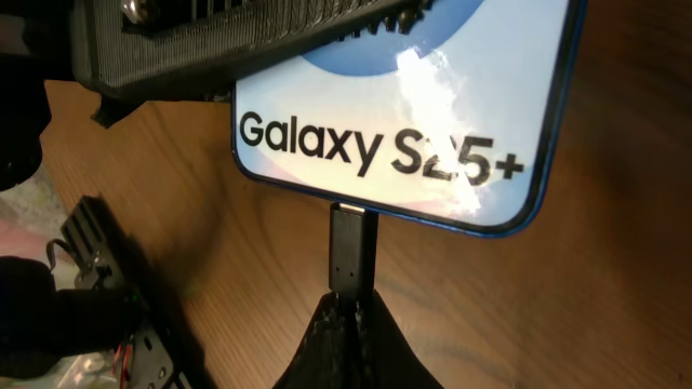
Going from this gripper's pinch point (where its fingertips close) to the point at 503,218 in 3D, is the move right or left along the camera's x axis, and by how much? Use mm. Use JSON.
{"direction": "right", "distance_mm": 30}

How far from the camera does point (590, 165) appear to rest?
24.5cm

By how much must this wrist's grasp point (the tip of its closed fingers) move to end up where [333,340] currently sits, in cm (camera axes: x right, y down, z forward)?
(-0.2, -0.6, -2.7)

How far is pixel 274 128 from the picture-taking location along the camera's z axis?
8.2 cm

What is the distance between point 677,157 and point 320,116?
0.27 metres

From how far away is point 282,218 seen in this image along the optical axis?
0.35 metres

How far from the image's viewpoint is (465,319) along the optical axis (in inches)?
10.05

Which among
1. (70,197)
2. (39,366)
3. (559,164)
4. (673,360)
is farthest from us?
(70,197)

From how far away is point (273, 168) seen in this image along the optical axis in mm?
84

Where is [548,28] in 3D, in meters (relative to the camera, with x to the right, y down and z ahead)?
(0.034, -0.027, 0.058)

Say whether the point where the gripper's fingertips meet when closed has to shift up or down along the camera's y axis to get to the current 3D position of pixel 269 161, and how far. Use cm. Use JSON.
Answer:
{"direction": "up", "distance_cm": 4.2}

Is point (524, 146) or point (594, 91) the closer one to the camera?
point (524, 146)

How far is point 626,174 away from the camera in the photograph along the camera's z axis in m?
0.23

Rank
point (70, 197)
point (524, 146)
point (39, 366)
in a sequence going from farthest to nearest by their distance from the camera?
point (70, 197) → point (39, 366) → point (524, 146)

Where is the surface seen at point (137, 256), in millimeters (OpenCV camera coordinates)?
(-251, 78, 428)

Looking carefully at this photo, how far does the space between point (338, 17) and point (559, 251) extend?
24.4 centimetres

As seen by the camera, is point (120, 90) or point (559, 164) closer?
point (120, 90)

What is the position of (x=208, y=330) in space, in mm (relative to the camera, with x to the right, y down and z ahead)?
(-137, 139, 354)

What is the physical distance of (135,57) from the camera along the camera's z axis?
7.6cm

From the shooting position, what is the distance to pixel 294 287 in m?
0.32

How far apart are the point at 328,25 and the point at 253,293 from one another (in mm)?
317

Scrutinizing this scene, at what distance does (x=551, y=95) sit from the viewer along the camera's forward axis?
5.9cm

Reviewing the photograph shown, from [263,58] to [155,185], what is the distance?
436 mm

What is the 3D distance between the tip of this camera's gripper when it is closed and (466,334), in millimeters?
193

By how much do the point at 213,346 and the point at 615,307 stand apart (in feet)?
1.10

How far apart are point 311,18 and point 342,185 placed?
0.109 ft
